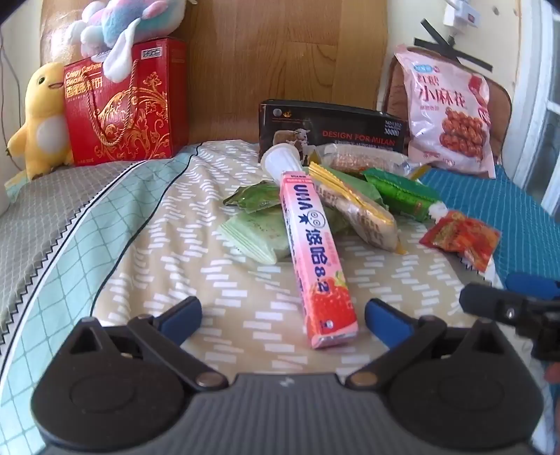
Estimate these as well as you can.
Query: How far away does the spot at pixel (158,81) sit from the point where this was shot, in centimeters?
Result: around 29.4 centimeters
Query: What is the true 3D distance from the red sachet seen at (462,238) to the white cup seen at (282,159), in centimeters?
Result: around 19.8 centimeters
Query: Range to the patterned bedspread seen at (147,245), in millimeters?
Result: around 188 millimeters
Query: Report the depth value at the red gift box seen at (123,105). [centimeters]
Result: around 30.3 centimeters
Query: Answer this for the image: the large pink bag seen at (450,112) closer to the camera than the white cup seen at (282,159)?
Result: no
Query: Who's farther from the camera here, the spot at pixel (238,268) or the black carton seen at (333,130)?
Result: the black carton seen at (333,130)
